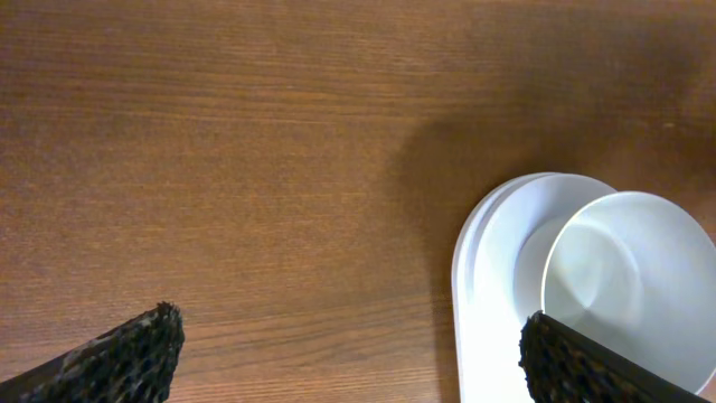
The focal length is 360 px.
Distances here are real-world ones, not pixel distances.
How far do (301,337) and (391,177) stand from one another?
5.10 inches

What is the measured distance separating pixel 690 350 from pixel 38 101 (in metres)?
0.433

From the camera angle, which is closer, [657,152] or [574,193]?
[574,193]

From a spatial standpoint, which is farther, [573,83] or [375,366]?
[573,83]

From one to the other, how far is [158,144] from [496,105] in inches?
9.99

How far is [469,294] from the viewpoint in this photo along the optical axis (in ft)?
0.790

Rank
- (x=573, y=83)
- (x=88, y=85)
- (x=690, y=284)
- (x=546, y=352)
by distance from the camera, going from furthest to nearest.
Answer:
(x=573, y=83), (x=88, y=85), (x=690, y=284), (x=546, y=352)

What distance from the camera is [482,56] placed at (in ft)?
0.963

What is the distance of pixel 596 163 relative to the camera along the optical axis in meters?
0.301

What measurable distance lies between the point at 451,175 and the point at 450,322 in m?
0.110

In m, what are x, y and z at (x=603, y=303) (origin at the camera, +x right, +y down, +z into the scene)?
(0.165, 0.069, 0.243)

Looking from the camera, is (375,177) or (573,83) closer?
(375,177)

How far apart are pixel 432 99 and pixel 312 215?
129mm

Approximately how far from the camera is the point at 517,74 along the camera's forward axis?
0.297 m

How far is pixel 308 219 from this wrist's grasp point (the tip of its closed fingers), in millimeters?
167

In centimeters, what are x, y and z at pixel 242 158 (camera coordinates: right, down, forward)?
(-8.2, -3.0, 25.4)

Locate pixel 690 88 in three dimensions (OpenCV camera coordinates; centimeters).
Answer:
(30.0, -10.2, 32.6)

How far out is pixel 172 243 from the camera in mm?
241

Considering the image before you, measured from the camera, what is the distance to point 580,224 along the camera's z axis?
0.242 m

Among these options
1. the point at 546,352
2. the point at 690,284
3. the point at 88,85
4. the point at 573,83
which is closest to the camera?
the point at 546,352

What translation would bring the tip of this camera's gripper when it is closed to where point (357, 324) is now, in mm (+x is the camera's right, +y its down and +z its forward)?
(0, 52, 160)

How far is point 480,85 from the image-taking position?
0.953 feet

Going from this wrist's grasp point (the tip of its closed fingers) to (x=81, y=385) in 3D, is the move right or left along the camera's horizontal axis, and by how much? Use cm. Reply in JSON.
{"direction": "left", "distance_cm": 4.6}

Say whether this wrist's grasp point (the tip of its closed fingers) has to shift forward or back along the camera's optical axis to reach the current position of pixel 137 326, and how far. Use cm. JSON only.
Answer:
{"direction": "back", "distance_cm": 1.7}

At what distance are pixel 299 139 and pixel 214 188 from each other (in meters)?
0.068

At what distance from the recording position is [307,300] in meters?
0.252

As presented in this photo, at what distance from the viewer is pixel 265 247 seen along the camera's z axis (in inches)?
9.87
